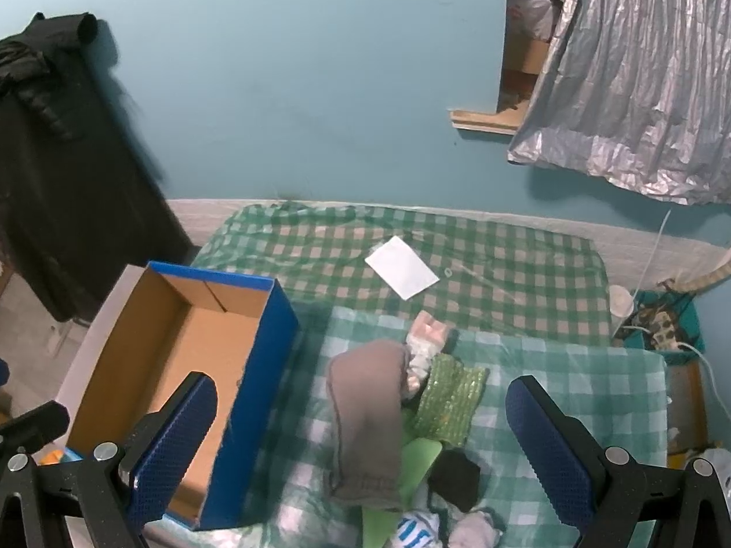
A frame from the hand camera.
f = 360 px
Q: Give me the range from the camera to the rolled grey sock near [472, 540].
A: 28.3 cm.
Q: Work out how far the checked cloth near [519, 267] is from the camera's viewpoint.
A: 92.7 cm.
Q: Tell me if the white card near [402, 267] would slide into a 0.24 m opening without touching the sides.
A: Yes.
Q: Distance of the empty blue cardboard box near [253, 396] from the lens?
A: 38.2 cm.
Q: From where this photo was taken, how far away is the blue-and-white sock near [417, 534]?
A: 29.5 cm.
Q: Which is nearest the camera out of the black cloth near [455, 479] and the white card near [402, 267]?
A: The black cloth.
